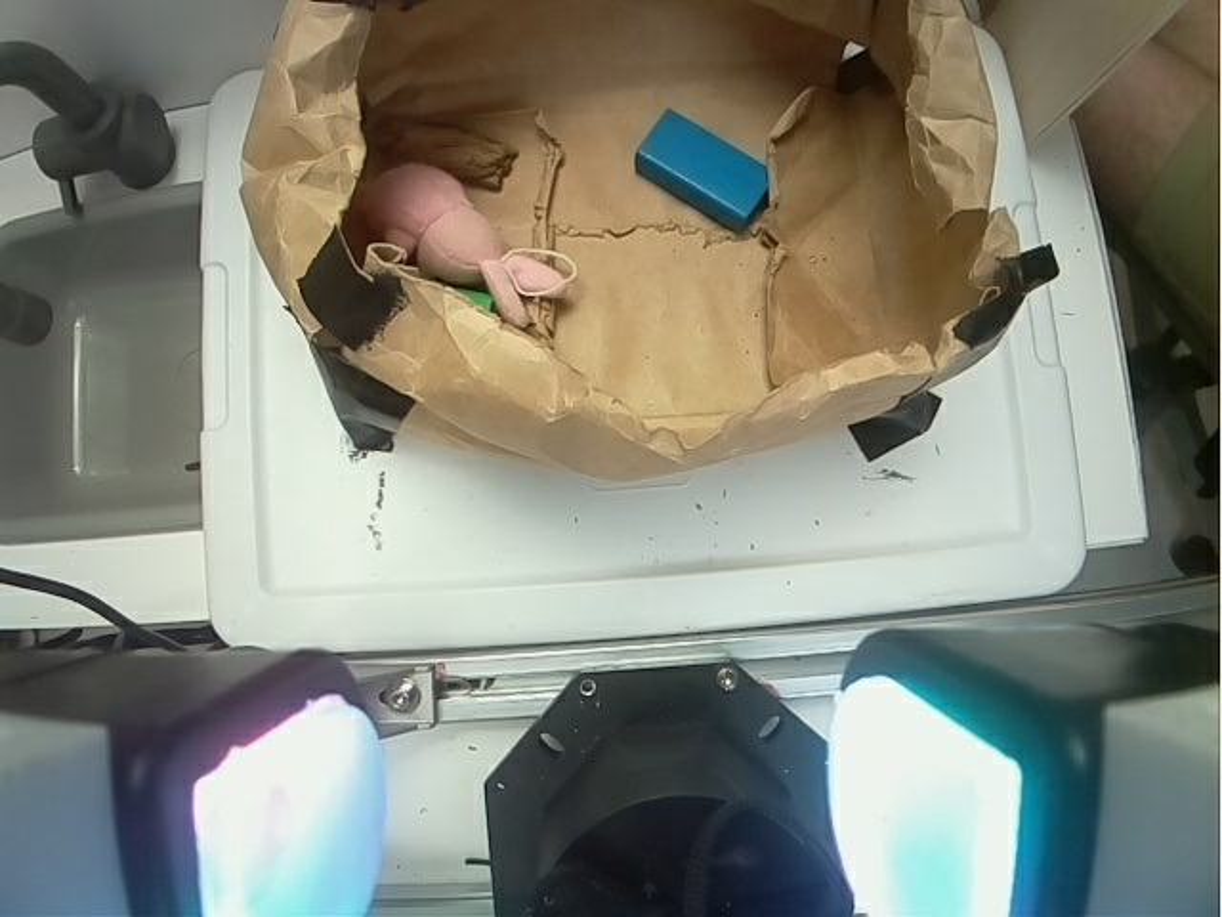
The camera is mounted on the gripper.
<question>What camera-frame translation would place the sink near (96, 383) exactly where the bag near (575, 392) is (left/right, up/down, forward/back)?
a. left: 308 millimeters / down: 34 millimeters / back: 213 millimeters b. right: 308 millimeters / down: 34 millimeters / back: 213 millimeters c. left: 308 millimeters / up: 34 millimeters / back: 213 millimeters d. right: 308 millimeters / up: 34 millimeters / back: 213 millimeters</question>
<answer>b</answer>
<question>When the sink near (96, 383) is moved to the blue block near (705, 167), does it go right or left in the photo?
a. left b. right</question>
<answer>b</answer>
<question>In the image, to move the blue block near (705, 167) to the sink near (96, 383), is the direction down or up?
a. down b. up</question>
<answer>a</answer>
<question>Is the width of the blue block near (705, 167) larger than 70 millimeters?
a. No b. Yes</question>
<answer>a</answer>
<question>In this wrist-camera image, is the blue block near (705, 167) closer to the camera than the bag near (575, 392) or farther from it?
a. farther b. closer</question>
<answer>a</answer>
